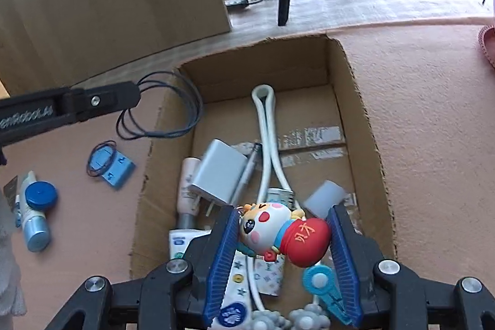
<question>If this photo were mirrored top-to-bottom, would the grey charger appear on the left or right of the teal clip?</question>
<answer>Left</answer>
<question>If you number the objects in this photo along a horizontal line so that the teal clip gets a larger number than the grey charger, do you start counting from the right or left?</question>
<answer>Left</answer>
